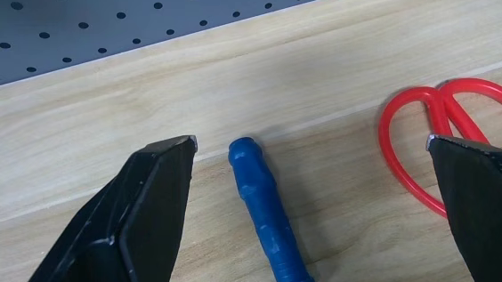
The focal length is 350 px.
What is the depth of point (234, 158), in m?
0.189
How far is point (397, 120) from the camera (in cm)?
21.3
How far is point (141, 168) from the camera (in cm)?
7.5
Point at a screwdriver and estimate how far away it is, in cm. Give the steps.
Location: (267, 218)
Endpoints: (254, 226), (285, 213)
Size in pixels = √((285 − 254)² + (226 − 213)²) = 34 px
Actual size ≈ 1.7 cm
Distance = focal length × actual size / size in pixels = 350 × 1.7 / 34 = 17.5 cm
